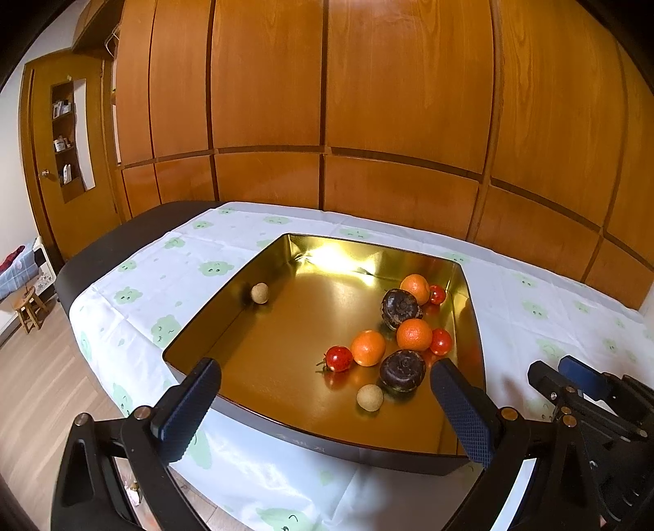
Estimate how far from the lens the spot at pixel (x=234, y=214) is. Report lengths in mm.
It's about 607 millimeters away.

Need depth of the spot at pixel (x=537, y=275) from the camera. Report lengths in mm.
Estimated at 422 millimeters.

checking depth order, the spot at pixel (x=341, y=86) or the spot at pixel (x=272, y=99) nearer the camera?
The spot at pixel (x=341, y=86) is closest.

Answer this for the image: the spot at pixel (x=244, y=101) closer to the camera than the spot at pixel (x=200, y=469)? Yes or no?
no

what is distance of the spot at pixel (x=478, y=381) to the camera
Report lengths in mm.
Depth: 177 millimeters.

